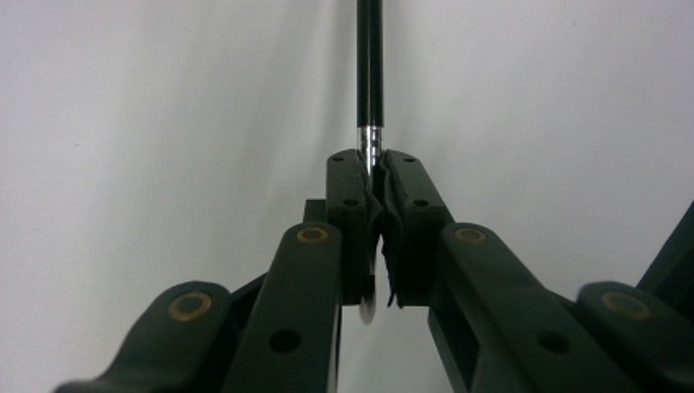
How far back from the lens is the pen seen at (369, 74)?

Approximately 91mm

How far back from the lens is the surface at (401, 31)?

Approximately 124mm

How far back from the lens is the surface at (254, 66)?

Approximately 127mm

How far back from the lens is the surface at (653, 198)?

Approximately 135mm

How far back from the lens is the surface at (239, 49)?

Approximately 126mm

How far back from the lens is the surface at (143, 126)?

Approximately 133mm

